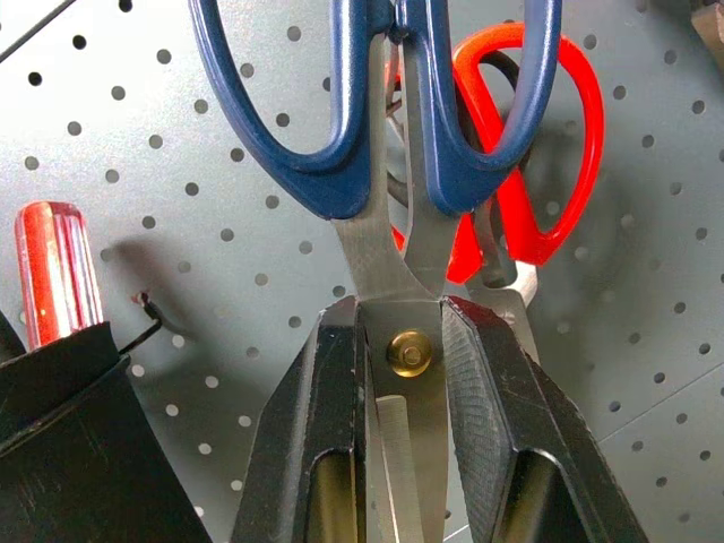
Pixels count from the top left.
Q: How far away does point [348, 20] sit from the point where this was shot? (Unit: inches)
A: 3.2 inches.
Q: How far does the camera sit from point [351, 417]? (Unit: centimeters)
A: 6.4 centimeters.
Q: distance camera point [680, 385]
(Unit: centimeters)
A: 23.2 centimeters.
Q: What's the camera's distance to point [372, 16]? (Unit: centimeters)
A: 8.4 centimeters.
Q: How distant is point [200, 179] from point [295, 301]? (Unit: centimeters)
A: 7.2 centimeters.
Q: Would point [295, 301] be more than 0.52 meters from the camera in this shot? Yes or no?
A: No.
